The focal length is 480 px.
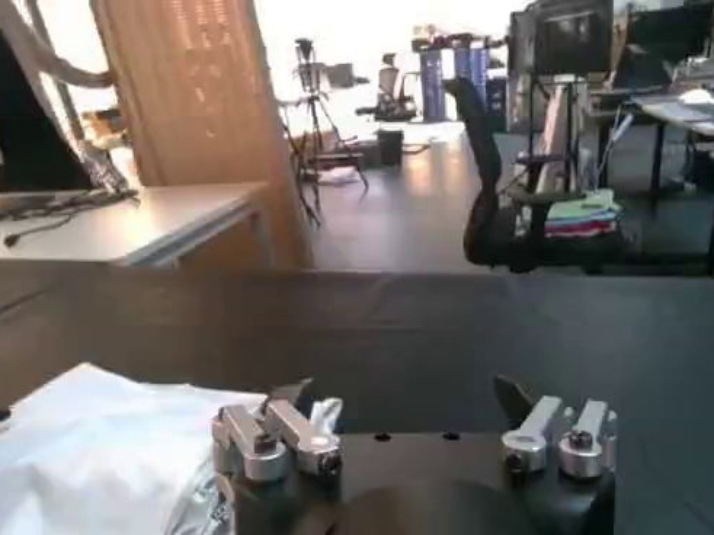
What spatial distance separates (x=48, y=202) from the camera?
150.2cm

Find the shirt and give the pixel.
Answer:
[77, 451]

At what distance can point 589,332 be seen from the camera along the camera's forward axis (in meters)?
0.477

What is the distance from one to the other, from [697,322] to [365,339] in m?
0.347

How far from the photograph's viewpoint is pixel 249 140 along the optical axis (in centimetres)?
152.2

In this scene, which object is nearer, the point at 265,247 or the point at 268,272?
the point at 268,272

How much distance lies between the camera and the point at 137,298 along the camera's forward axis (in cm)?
73.3

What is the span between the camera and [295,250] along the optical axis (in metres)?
1.439

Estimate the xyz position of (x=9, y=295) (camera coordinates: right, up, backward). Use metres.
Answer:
(-0.576, -0.047, -0.813)

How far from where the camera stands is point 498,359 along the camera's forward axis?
460 mm

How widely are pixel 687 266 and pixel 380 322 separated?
2224 millimetres

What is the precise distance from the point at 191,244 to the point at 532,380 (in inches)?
36.79

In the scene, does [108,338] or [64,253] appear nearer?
[108,338]

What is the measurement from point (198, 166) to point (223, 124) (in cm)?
17.6

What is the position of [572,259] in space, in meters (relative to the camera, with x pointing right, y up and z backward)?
(0.715, 0.026, -1.534)

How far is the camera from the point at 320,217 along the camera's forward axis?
3.853m

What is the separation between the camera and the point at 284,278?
0.723 metres
